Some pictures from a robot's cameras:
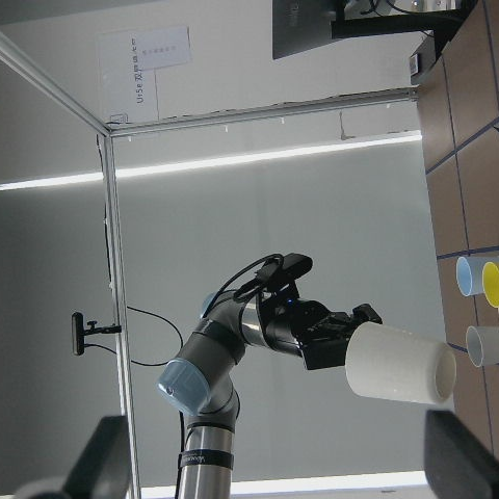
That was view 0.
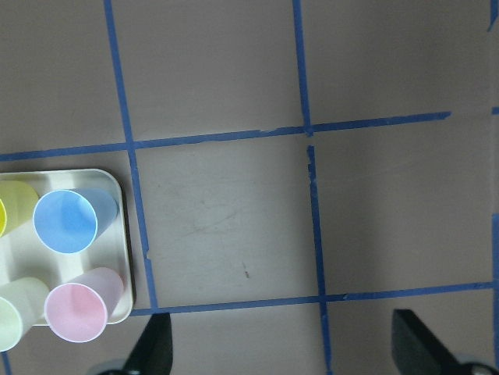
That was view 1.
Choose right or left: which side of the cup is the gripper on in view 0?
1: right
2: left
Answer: 2
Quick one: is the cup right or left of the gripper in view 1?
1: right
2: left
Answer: 2
